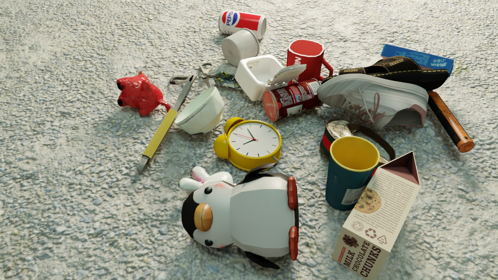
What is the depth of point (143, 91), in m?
0.786
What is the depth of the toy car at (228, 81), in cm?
89.3
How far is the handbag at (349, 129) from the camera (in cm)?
70.5
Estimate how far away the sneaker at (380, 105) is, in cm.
74.5
